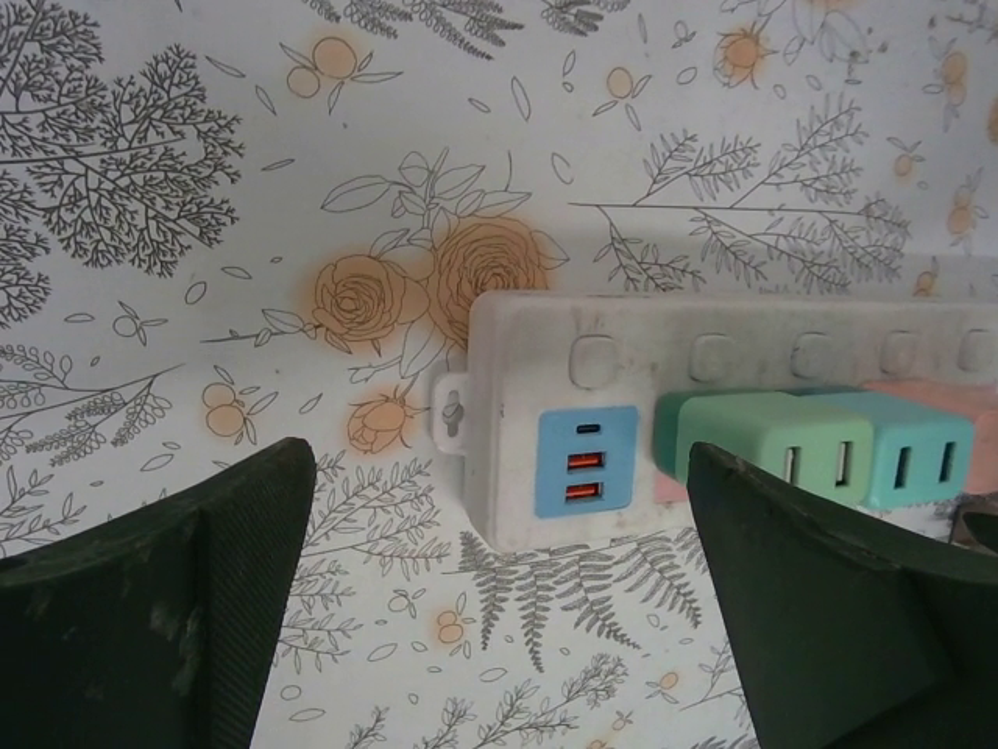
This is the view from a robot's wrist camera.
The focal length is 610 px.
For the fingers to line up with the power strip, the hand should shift 2.4 cm right.
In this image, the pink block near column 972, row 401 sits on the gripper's right.
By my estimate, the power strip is 17.9 cm from the camera.
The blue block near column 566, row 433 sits 4.0 cm from the gripper's fingertips.
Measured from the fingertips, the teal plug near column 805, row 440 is 7.8 cm away.
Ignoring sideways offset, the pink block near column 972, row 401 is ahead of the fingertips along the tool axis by 4.5 cm.
